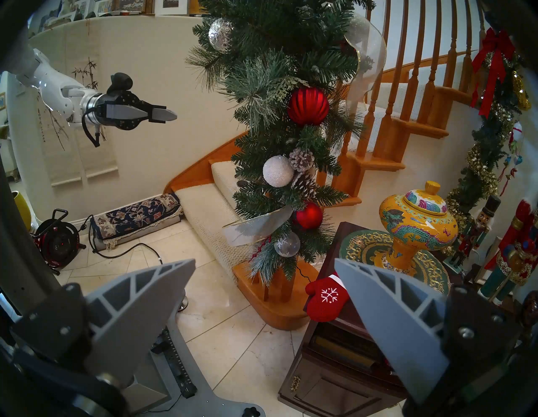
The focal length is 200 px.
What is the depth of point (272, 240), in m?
0.52
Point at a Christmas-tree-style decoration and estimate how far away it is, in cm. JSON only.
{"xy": [281, 64], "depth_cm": 31.7}
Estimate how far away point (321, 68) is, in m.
0.33
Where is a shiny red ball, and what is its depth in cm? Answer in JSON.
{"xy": [309, 103], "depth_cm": 34.4}
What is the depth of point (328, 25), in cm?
29.3
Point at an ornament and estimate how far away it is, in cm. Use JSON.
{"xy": [277, 167], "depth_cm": 42.3}
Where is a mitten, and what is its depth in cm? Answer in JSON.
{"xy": [329, 293], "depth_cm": 35.0}
